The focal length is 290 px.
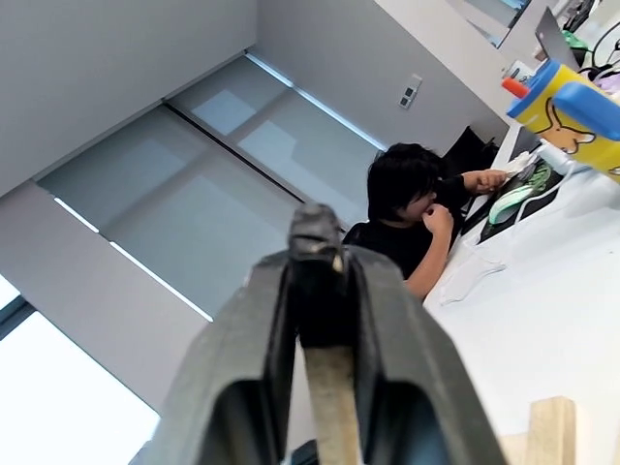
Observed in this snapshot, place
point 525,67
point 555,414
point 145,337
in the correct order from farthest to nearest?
point 145,337 → point 525,67 → point 555,414

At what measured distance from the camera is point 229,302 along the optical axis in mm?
69

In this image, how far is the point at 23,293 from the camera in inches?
57.95

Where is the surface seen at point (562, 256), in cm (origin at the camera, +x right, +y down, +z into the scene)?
(38.7, 1.5, 45.7)

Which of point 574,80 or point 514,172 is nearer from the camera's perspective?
point 574,80

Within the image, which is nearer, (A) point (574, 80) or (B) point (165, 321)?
(A) point (574, 80)

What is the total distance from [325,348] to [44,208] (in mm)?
2165

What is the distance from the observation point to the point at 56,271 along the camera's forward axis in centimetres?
153.5

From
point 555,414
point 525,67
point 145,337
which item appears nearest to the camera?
point 555,414

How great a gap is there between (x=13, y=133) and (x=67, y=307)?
3.005 feet

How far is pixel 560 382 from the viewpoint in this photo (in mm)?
320

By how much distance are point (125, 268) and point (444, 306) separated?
163.7cm

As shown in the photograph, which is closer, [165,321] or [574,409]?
[574,409]

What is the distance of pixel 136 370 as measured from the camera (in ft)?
4.926

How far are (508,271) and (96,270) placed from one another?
185.2 cm

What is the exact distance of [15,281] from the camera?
4.845ft

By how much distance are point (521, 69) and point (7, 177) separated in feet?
8.239

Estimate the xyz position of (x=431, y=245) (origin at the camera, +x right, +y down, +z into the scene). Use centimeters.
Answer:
(35.5, -0.3, 88.8)

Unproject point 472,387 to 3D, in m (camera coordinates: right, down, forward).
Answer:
(0.027, 0.024, 0.051)

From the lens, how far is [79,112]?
166.1 cm

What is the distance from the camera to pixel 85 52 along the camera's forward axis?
4.943ft

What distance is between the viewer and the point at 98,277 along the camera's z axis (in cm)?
157.8

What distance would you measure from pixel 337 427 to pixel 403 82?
97.56 inches
